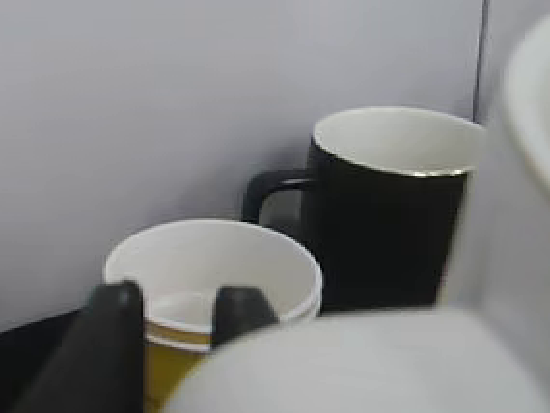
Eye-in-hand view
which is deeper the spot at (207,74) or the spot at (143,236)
spot at (207,74)

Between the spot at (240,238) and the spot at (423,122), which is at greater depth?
spot at (423,122)

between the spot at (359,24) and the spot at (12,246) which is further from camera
spot at (359,24)

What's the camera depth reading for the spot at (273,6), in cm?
46.0

